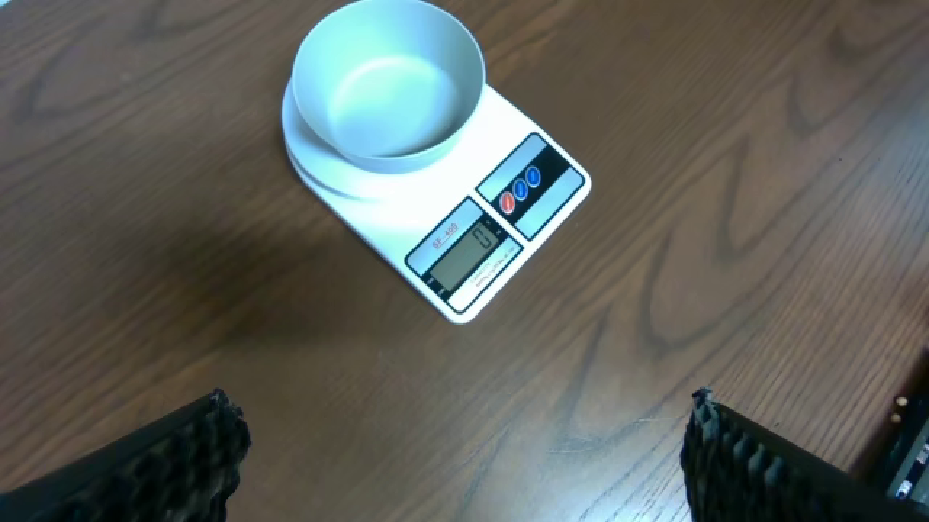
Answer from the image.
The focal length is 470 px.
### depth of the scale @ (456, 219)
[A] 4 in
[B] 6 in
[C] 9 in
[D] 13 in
D

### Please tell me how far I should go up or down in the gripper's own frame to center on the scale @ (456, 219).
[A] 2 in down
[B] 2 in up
A

